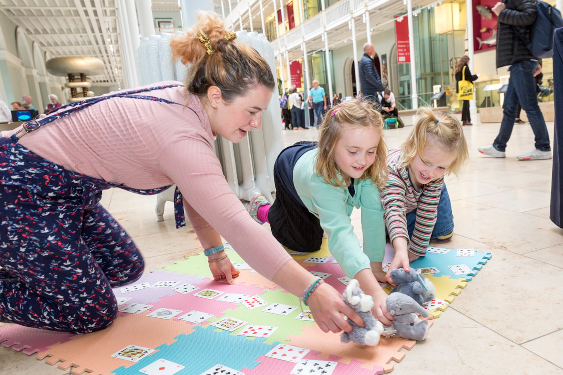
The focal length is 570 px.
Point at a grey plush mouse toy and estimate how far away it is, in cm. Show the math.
Pixel: (365, 315)
Endpoints: (352, 279), (368, 345)
Apparent size = sqrt((368 - 352)**2 + (345 - 279)**2) = 68 px
Physical size ~ 13.2 cm
Depth = focal length * physical size / apparent size = 570 * 13.2 / 68 = 110.6 cm
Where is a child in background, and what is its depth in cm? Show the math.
Pixel: (334, 194)
Endpoints: (331, 109), (382, 322)
Apparent size = sqrt((382 - 331)**2 + (322 - 109)**2) = 219 px
Physical size ~ 56.7 cm
Depth = focal length * physical size / apparent size = 570 * 56.7 / 219 = 147.6 cm
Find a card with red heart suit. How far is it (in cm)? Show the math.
Pixel: (287, 353)
Endpoints: (267, 352), (308, 352)
Apparent size = 308 - 267 = 41 px
Physical size ~ 8.6 cm
Depth = focal length * physical size / apparent size = 570 * 8.6 / 41 = 119.6 cm
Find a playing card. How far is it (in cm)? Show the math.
Pixel: (133, 353)
Endpoints: (111, 355), (154, 350)
Apparent size = sqrt((154 - 111)**2 + (355 - 350)**2) = 43 px
Physical size ~ 9.3 cm
Depth = focal length * physical size / apparent size = 570 * 9.3 / 43 = 123.3 cm
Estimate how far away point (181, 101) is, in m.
1.222
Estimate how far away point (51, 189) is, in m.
1.269
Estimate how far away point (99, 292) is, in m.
1.341
